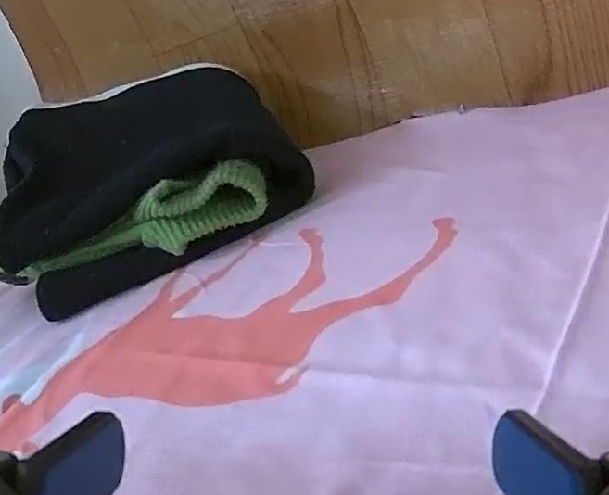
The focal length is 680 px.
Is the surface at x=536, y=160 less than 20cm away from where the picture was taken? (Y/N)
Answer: N
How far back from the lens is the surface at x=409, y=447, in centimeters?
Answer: 19.0cm
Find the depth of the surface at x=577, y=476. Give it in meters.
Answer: 0.100m
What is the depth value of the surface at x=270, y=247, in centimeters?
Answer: 35.3cm
